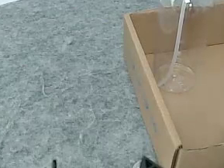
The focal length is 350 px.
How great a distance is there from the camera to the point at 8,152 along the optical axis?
11.07 inches

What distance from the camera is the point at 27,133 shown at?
0.961ft

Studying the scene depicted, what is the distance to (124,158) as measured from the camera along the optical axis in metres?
0.273

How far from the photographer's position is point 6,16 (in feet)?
1.353

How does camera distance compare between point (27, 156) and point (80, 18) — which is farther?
point (80, 18)

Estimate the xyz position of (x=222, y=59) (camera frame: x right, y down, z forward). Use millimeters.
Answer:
(108, -24, 353)

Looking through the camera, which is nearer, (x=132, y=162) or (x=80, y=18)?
(x=132, y=162)

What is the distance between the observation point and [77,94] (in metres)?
0.320

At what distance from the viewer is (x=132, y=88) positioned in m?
0.326

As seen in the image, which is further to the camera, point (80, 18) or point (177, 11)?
point (80, 18)

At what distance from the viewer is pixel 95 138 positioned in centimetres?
28.6

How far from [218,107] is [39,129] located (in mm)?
157

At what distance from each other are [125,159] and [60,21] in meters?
0.193

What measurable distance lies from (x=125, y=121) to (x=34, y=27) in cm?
16.7

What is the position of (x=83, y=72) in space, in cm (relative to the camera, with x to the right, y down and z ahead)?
(-2.8, -1.1, 34.0)

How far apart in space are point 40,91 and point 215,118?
0.518ft

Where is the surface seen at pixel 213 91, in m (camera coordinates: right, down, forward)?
(0.092, 0.007, 0.324)

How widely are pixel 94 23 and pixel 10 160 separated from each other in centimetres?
18.4

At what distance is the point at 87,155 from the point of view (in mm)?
275

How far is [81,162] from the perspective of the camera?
0.271 meters

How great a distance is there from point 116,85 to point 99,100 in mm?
24
